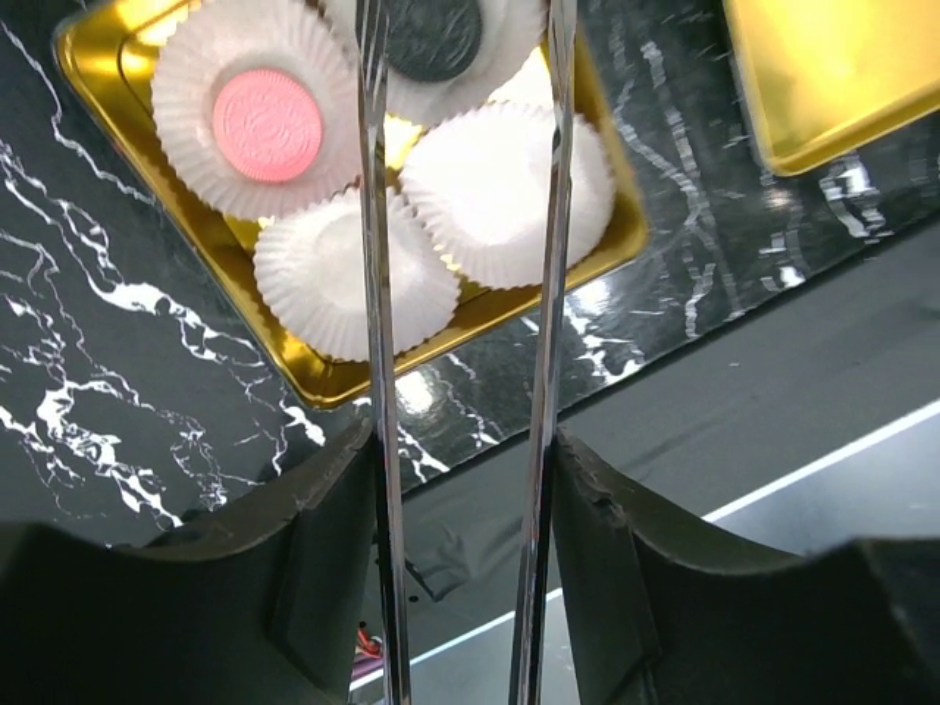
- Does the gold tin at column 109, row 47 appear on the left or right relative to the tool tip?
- left
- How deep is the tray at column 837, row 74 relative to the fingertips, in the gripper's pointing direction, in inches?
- 7.9 inches
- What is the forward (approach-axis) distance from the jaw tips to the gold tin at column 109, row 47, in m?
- 0.136 metres
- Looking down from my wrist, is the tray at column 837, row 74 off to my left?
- nope
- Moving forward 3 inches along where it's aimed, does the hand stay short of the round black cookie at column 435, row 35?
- yep
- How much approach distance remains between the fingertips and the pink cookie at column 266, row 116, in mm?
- 150 millimetres
